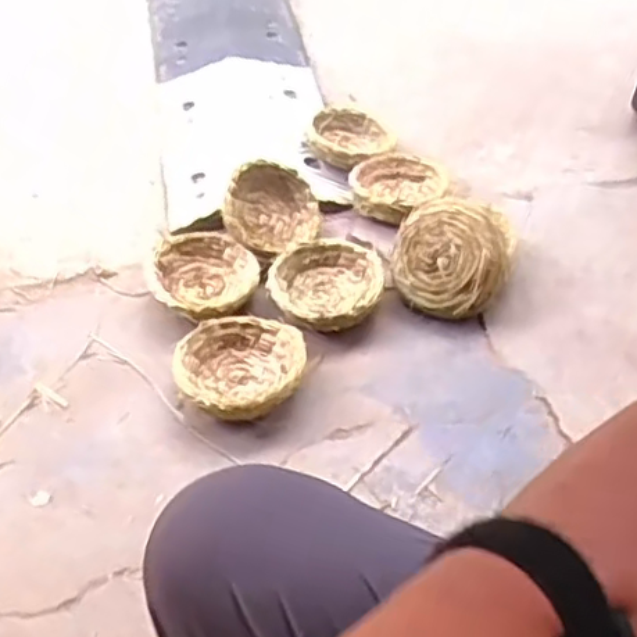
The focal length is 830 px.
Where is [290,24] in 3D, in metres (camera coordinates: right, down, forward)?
(-0.069, -0.736, 2.047)

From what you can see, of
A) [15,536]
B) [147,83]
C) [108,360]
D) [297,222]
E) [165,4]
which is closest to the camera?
[15,536]

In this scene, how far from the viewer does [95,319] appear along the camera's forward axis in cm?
132.8

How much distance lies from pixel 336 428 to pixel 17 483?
43.1 cm

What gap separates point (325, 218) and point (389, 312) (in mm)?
241

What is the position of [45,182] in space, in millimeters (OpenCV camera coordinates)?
(-544, -271, 1647)

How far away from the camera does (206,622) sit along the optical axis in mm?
474

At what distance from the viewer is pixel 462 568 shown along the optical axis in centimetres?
24.9

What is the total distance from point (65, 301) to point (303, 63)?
0.877 meters

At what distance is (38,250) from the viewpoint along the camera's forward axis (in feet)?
4.835

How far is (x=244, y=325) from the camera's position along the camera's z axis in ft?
4.057

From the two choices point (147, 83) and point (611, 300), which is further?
point (147, 83)

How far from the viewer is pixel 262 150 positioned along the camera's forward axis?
171.8 cm

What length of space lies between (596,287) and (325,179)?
54.0 cm

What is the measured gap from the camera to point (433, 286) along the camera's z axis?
126.4 centimetres

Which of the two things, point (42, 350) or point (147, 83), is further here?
point (147, 83)

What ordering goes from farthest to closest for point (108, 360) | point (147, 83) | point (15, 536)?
point (147, 83) → point (108, 360) → point (15, 536)

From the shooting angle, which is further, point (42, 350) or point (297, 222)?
point (297, 222)

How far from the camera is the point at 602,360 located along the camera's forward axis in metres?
1.268

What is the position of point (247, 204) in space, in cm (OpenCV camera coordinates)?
(-12.1, -19.4, 141.0)

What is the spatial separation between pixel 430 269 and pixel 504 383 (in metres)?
0.203

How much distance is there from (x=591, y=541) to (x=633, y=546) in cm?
1.3

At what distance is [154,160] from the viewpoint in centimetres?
163.6
